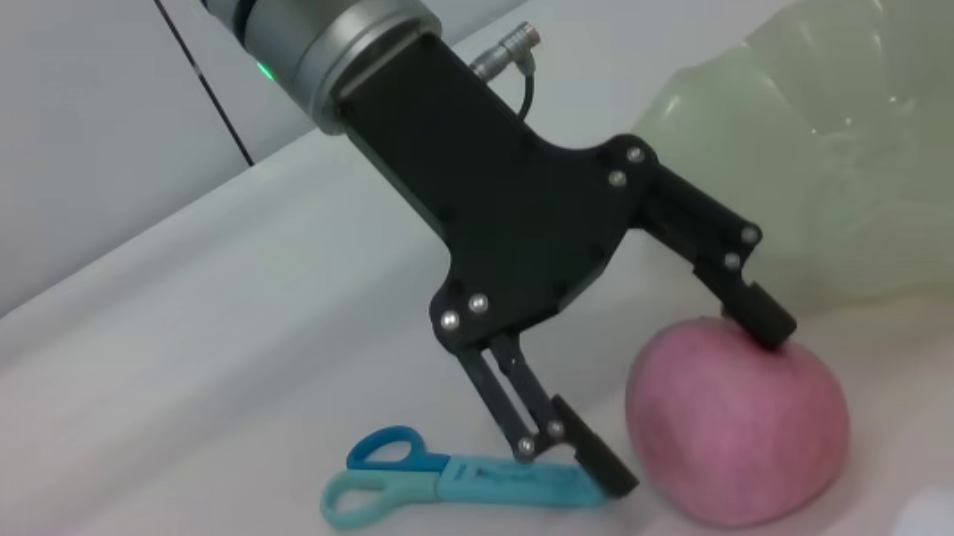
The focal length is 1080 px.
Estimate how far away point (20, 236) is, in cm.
81.9
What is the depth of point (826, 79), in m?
0.510
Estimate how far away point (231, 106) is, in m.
0.872
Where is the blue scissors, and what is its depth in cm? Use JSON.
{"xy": [458, 488], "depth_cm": 40.7}
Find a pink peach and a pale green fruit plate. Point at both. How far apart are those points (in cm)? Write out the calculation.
Pink peach: at (744, 426), depth ≈ 32.1 cm
Pale green fruit plate: at (811, 134), depth ≈ 50.5 cm
Gap across the image ≈ 12.2 cm
Depth gap = 50.5 - 32.1 = 18.4 cm
Total distance = sqrt(gap across the image^2 + depth gap^2) = sqrt(12.2^2 + 18.4^2) = 22.1 cm
